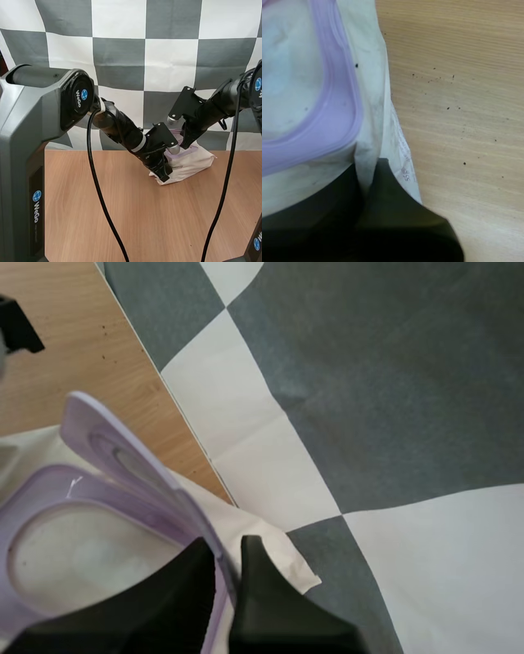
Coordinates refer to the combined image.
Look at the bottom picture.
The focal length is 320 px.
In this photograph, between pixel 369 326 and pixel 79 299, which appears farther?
pixel 79 299

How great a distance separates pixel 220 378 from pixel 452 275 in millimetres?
150

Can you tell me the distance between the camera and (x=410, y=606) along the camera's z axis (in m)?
0.183

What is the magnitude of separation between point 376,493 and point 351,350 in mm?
77

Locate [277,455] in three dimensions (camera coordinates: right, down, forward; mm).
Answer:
(10, -4, 219)

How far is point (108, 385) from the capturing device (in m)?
0.229

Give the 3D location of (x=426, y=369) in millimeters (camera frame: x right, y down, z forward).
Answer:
(66, -37, 128)

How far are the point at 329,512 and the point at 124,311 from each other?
0.220 m

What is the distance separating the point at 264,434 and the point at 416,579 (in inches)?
4.99

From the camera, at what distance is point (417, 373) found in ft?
0.431

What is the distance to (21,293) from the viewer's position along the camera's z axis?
0.705ft

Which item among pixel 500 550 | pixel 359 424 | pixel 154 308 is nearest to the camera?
pixel 500 550

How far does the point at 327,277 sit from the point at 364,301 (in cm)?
2.3

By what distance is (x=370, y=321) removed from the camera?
0.452 ft

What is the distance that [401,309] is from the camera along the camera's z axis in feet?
0.410

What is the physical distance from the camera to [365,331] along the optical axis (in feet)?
0.465

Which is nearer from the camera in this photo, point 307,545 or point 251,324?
point 251,324

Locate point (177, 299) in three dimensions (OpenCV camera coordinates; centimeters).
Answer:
(-6.1, -11.4, 22.0)

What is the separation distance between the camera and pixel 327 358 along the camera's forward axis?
16.6 cm

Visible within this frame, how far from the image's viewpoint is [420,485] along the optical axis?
15.2cm

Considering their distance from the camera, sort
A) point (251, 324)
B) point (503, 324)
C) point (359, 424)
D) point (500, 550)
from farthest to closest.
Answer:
point (251, 324)
point (359, 424)
point (500, 550)
point (503, 324)

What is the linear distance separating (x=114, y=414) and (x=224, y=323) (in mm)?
100

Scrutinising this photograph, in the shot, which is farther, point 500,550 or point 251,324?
point 251,324
